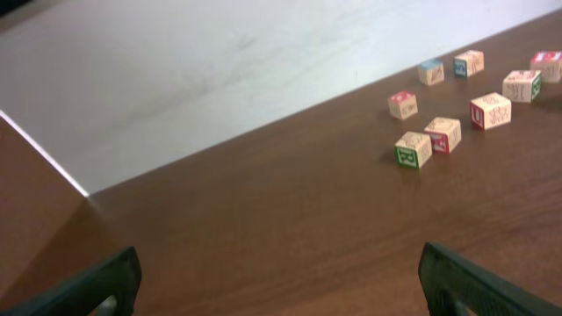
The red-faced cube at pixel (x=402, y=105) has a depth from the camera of 430 millimetres.
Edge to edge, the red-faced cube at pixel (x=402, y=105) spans 39 millimetres.
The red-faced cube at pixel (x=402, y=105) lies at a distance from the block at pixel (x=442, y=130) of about 104 millimetres.
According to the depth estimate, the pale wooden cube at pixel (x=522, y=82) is 355 millimetres from the camera.
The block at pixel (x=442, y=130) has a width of 38 millimetres.
